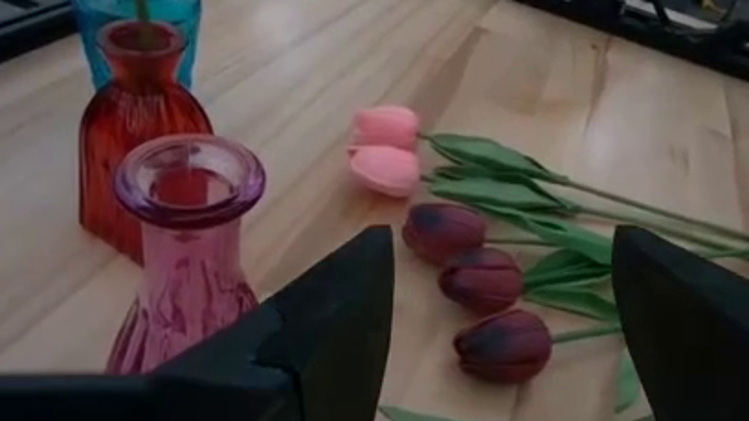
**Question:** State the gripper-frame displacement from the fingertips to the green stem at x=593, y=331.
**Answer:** Roughly 7 centimeters right, 15 centimeters down and 18 centimeters forward.

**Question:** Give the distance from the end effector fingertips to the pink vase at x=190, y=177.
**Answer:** I estimate 9 centimeters.

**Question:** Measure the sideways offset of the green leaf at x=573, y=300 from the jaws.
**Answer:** Looks like 6 centimeters right.

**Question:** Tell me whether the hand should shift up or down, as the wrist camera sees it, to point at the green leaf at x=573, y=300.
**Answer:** In the picture, down.

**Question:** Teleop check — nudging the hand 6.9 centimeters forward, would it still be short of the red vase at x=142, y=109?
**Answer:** yes

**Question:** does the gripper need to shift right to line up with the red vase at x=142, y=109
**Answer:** no

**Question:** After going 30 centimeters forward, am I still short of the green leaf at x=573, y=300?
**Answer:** no

